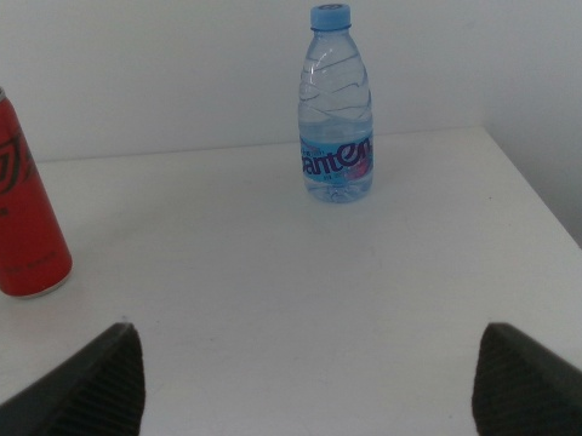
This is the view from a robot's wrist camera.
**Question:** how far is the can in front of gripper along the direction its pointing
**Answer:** Approximately 9.8 inches.

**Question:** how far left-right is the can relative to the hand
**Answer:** Left 7.6 inches.

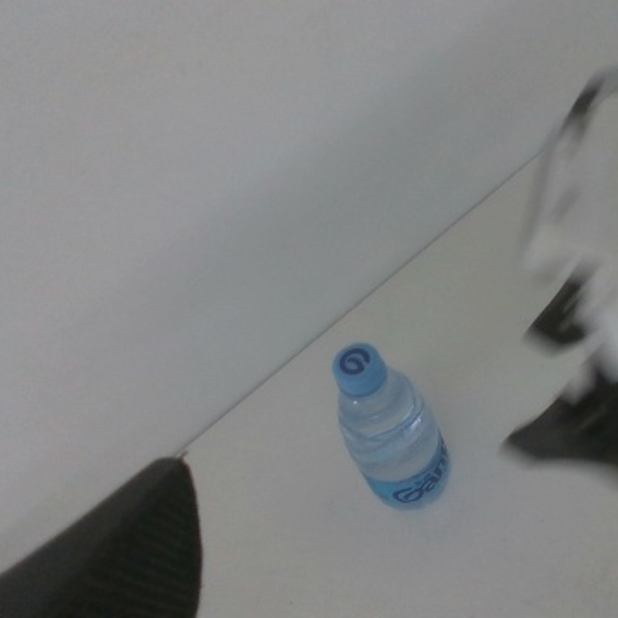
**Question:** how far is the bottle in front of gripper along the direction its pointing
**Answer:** Approximately 13.9 inches.

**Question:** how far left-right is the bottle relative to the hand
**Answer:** Left 0.5 inches.

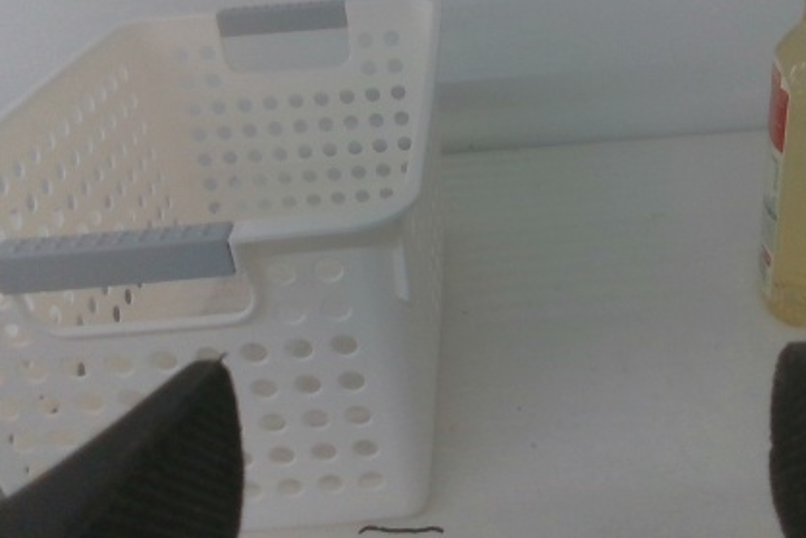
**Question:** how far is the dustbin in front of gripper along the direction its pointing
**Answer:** Approximately 15.4 inches.

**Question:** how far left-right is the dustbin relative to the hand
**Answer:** Left 3.7 inches.

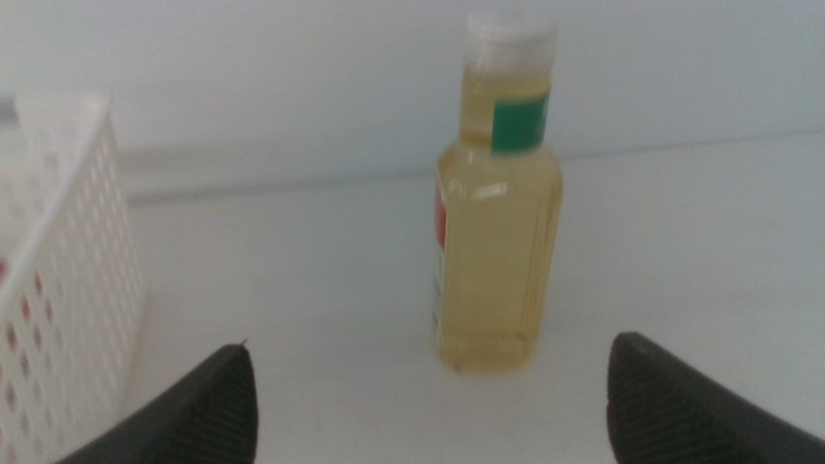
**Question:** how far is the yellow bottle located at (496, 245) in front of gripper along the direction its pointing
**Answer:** Approximately 6.9 inches.

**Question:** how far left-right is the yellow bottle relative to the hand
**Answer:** Right 1.6 inches.

